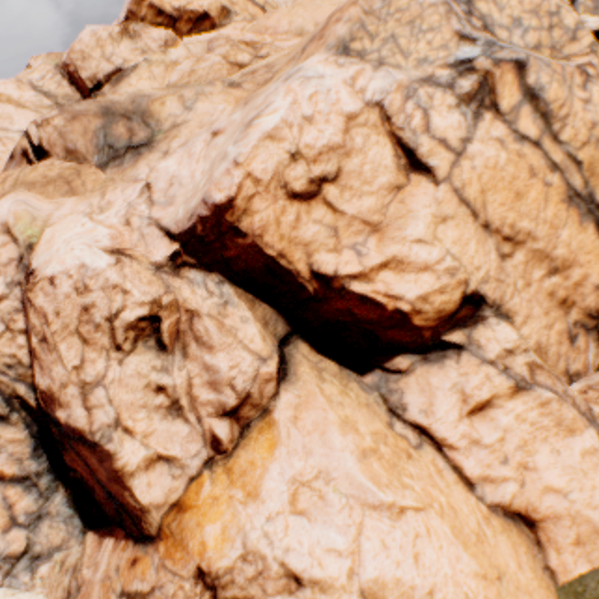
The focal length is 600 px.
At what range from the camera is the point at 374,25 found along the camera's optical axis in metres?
23.1

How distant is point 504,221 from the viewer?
70.7 feet

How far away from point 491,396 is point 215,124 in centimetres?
1513

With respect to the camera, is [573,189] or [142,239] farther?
[573,189]

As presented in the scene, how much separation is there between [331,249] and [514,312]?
6.67m

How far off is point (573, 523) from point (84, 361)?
15.6m

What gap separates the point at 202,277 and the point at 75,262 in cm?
448

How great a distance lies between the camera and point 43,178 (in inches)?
1070

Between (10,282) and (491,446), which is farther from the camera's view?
(10,282)

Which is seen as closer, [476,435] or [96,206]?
[476,435]

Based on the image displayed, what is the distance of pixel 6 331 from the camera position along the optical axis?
22472 mm

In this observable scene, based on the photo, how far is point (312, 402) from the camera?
1985 cm

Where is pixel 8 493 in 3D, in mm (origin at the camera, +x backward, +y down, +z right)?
(-22444, 7929, -11895)

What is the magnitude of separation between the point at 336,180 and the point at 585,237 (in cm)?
980

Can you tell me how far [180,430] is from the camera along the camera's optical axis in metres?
19.2

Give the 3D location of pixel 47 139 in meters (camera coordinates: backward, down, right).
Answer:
(-27.94, -7.99, -12.50)

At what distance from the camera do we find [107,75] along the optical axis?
38.2m

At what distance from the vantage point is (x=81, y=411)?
19.3 m

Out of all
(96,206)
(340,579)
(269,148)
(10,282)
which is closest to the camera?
(340,579)

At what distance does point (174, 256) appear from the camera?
813 inches

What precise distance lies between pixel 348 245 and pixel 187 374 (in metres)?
6.60

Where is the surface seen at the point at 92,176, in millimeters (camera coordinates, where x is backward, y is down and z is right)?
(-26838, -5818, -9781)

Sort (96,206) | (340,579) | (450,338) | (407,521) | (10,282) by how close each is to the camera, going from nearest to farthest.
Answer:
(340,579) < (407,521) < (450,338) < (10,282) < (96,206)
